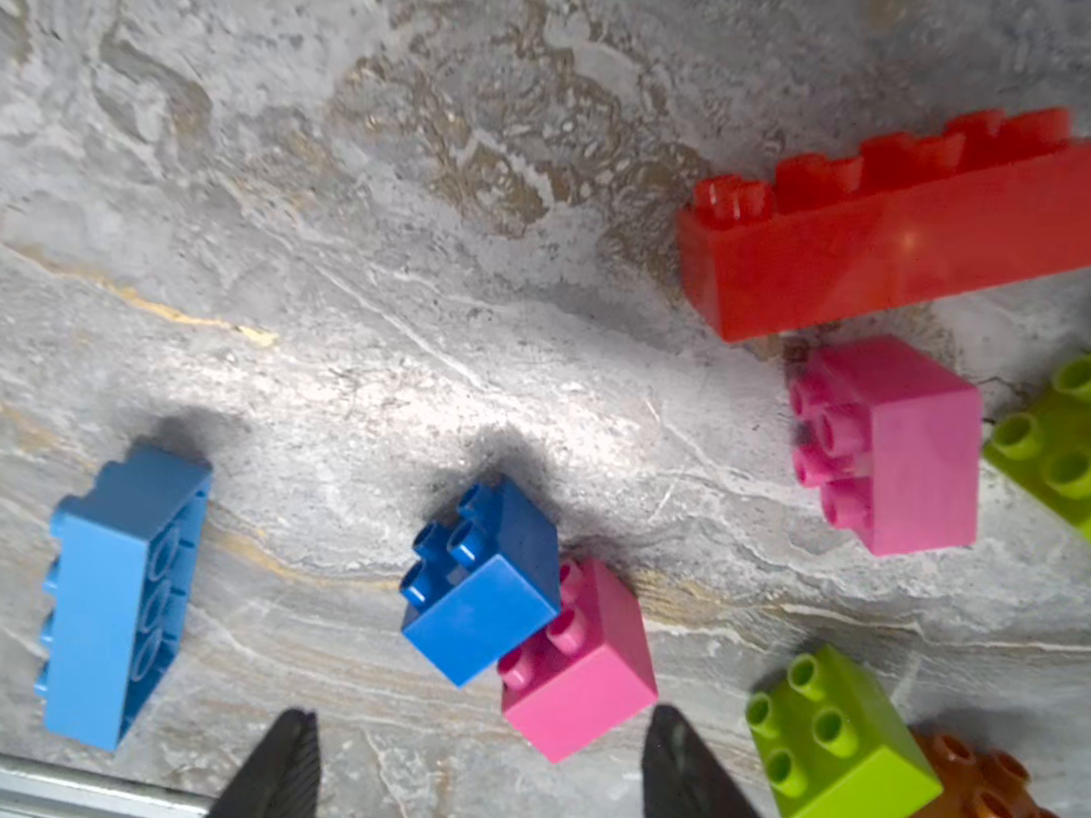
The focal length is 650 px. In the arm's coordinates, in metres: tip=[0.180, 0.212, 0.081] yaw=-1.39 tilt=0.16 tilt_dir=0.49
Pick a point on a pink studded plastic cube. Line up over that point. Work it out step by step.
Pink studded plastic cube: at (889, 456)
Going straight down, the gripper lands at: (500, 567)
Gap right in the image ≈ 0.073 m
Gap up in the image ≈ 0.027 m
Image right, in the arm's axes = (cos(yaw), sin(yaw)) = (cos(-1.39), sin(-1.39)) = (0.180, -0.984)
Image up, in the arm's axes = (-sin(yaw), cos(yaw)) = (0.984, 0.180)
Move = gap right × image right + gap up × image up = 0.073 × (0.180, -0.984) + 0.027 × (0.984, 0.180) = (0.040, -0.067) m
New position = tip + move = (0.180, 0.212) + (0.040, -0.067) = (0.220, 0.145) m
Distance to move = √(0.040² + (-0.067)²) = 0.078 m
Already lined up (within 0.02 m)? 0.078 ≥ 0.02, so no
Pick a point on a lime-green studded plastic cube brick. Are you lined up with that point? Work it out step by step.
Lime-green studded plastic cube brick: at (851, 774)
Going straight down, the gripper lands at: (500, 567)
Gap right in the image ≈ 0.082 m
Gap up in the image ≈ -0.048 m
Image right, in the arm's axes = (cos(yaw), sin(yaw)) = (cos(-1.39), sin(-1.39)) = (0.180, -0.984)
Image up, in the arm's axes = (-sin(yaw), cos(yaw)) = (0.984, 0.180)
Move = gap right × image right + gap up × image up = 0.082 × (0.180, -0.984) + (-0.048) × (0.984, 0.180) = (-0.032, -0.089) m
New position = tip + move = (0.180, 0.212) + (-0.032, -0.089) = (0.148, 0.123) m
Distance to move = √((-0.032)² + (-0.089)²) = 0.095 m
Lined up (within 0.02 m)? 0.095 ≥ 0.02, so no
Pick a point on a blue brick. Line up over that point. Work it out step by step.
Blue brick: at (129, 528)
Going straight down, the gripper lands at: (500, 567)
Gap right in the image ≈ -0.083 m
Gap up in the image ≈ 0.004 m
Image right, in the arm's axes = (cos(yaw), sin(yaw)) = (cos(-1.39), sin(-1.39)) = (0.180, -0.984)
Image up, in the arm's axes = (-sin(yaw), cos(yaw)) = (0.984, 0.180)
Move = gap right × image right + gap up × image up = -0.083 × (0.180, -0.984) + 0.004 × (0.984, 0.180) = (-0.011, 0.082) m
New position = tip + move = (0.180, 0.212) + (-0.011, 0.082) = (0.169, 0.294) m
Distance to move = √((-0.011)² + 0.082²) = 0.083 m
Already lined up (within 0.02 m)? 0.083 ≥ 0.02, so no
